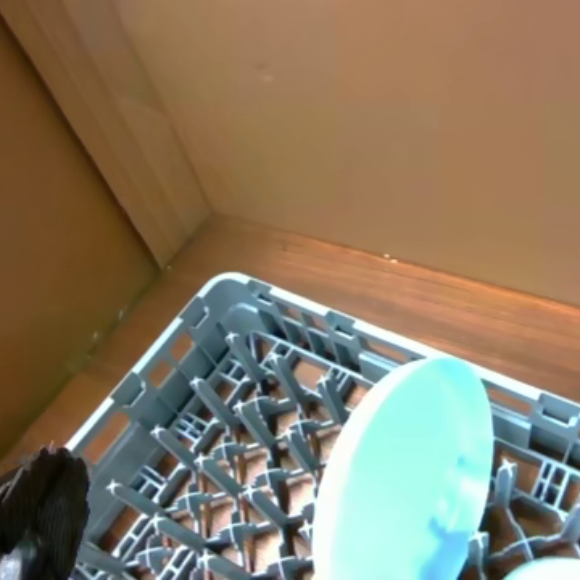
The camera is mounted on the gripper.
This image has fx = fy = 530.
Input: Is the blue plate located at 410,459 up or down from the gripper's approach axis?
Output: down
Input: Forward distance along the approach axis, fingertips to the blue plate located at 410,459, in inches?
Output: 7.5
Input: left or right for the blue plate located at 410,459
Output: right
